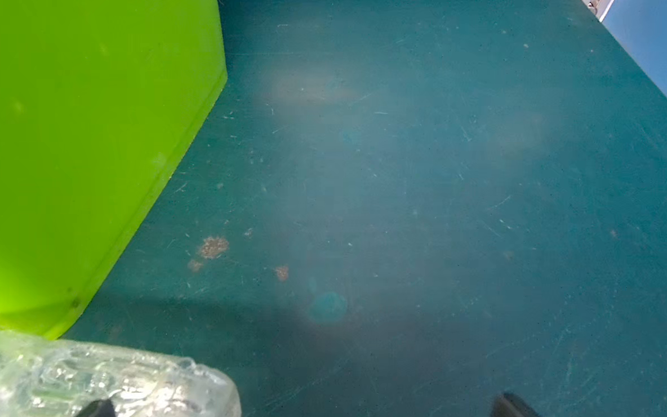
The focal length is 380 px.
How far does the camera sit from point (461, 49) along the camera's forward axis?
325mm

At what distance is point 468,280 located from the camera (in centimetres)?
20.3

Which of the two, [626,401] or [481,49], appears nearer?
[626,401]

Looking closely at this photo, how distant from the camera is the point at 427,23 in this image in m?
0.347

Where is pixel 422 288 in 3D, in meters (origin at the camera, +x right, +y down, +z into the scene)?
(0.044, 0.038, 0.199)

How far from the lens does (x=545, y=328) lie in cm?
19.1

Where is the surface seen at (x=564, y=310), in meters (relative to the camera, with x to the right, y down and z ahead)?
(0.110, 0.046, 0.196)

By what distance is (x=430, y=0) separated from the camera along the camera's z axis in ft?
1.226

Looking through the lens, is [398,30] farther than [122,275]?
Yes

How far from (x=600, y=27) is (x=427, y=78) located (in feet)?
0.565

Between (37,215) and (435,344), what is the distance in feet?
0.591

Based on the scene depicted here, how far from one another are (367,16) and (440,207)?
0.211 metres

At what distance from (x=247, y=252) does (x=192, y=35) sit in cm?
13.1

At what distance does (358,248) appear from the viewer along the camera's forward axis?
0.211 metres

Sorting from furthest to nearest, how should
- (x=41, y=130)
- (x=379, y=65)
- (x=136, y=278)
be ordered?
(x=379, y=65) → (x=136, y=278) → (x=41, y=130)

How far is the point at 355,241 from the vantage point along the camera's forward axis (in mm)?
213

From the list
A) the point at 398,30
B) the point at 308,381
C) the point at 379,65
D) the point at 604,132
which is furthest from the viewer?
the point at 398,30

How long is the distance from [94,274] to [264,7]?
287mm

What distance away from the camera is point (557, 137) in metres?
0.267

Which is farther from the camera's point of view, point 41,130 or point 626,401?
point 626,401

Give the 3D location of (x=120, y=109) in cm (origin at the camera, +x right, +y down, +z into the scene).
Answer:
(-10.2, -4.5, 17.1)

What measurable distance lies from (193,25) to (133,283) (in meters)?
0.148

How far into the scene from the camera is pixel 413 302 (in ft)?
0.637
